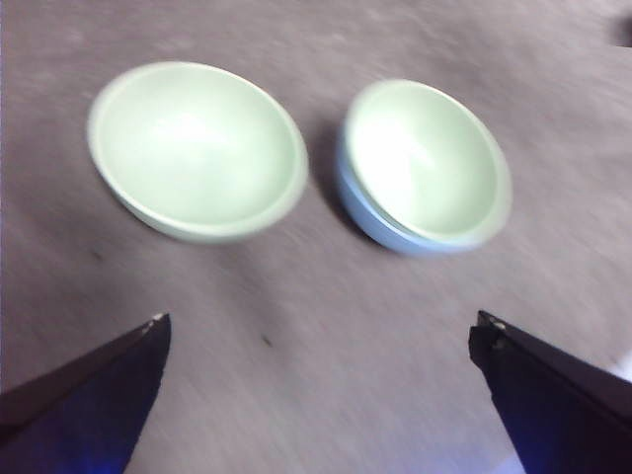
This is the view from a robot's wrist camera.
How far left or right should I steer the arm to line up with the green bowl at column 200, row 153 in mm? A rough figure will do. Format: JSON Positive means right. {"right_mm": -98}
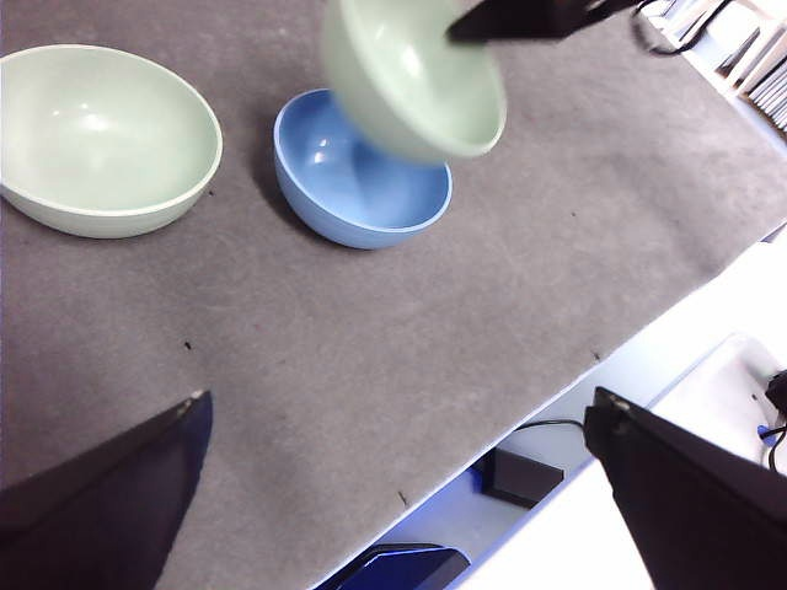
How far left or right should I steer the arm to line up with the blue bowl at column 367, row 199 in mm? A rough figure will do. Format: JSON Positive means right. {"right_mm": -29}
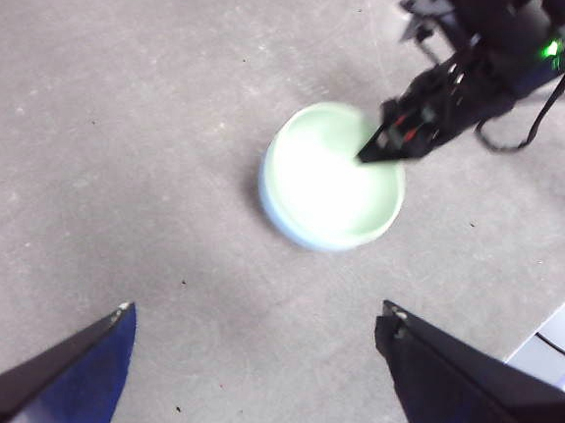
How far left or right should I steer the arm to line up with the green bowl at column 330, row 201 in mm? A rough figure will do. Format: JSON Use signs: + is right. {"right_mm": 78}
